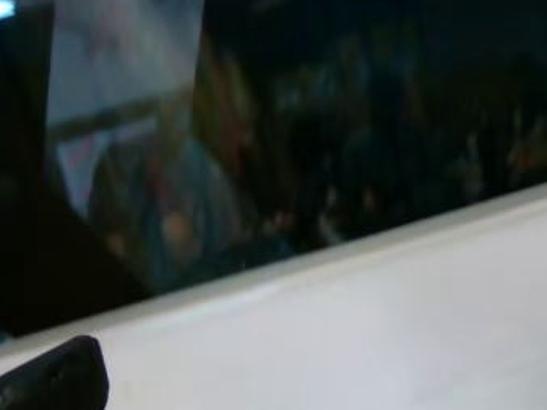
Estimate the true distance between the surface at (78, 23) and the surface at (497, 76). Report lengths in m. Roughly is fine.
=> 0.56
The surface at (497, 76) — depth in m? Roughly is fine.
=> 0.69
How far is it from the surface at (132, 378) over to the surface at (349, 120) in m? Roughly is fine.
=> 0.46
